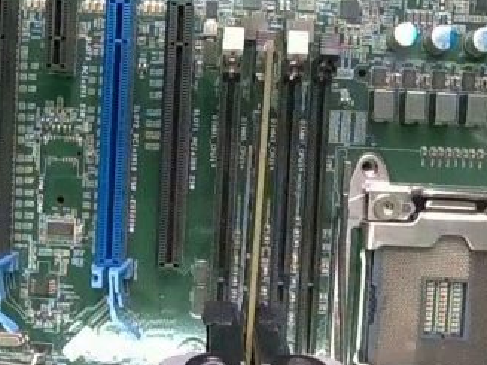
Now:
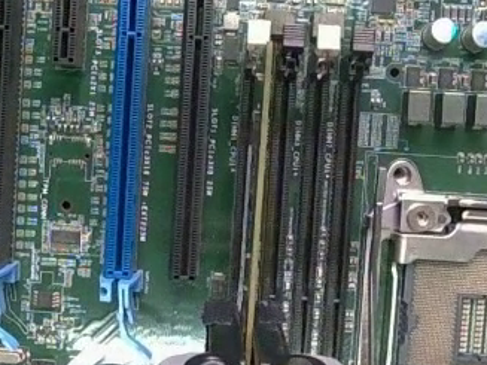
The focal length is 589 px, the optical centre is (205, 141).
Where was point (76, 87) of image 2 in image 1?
[68, 90]
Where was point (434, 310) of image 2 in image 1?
[400, 292]
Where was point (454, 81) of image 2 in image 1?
[417, 80]
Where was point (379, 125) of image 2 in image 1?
[348, 122]
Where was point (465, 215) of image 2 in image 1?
[428, 204]
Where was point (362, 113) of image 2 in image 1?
[332, 112]
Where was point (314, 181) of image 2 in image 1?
[289, 174]
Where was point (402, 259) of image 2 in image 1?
[370, 246]
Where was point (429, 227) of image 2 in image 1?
[395, 215]
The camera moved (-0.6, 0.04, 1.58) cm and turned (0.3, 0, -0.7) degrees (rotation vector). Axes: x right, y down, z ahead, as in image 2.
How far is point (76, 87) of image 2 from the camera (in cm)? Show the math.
Same point in image 1: (68, 90)
Lens distortion: small
Corrected for the turn = (68, 90) rotated by (-0.3, 0, 0.7) degrees = (69, 91)
Shift in x = 69 - 76 = -7 px, too small to triangulate
Depth: about 19.1 cm
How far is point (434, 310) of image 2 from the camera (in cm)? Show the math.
Same point in image 1: (400, 292)
Lens distortion: small
Corrected for the turn = (400, 292) rotated by (-0.3, 0, 0.7) degrees = (398, 298)
Shift in x = 398 - 434 = -36 px
Pixels from centre = 398 - 205 = 193 px
Depth = (focal length * move right - pixels from centre * move ahead) / shift = (589 * (-0.6) - 193 * 1.58) / (-36) = (-353.4 - 304.94) / (-36) = -658.34 / (-36) = 18.3 cm
